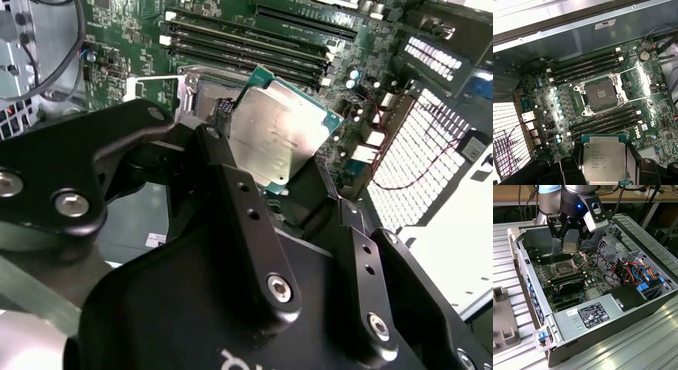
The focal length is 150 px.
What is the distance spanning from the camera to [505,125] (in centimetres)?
23.9

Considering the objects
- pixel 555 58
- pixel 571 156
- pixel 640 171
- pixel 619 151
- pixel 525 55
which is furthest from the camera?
pixel 555 58

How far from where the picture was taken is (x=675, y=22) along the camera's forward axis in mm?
289

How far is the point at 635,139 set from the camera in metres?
0.318

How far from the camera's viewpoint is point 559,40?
8.95 inches

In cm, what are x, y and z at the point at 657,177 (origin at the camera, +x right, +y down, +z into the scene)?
(4.1, 4.9, 8.3)

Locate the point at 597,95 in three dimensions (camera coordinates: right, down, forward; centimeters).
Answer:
(2.5, 0.6, 32.0)

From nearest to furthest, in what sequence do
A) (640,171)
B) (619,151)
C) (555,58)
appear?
(640,171) → (619,151) → (555,58)

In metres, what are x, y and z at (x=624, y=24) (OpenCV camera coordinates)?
(0.061, -0.106, 0.236)

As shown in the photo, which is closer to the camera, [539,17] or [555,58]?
[555,58]

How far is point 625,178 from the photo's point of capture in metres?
0.143

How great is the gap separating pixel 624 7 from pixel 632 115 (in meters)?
0.211

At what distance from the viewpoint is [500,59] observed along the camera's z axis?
22.6 centimetres

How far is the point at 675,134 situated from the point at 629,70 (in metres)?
0.166

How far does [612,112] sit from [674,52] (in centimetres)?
20.1

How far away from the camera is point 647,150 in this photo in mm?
306

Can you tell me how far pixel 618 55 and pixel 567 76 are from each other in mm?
114

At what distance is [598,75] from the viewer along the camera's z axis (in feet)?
1.067

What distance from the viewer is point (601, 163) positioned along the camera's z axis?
0.473 feet

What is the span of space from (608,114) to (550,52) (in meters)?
0.167

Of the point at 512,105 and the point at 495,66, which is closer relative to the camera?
the point at 495,66

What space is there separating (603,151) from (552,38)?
6.26 inches

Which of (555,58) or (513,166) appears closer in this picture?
(513,166)
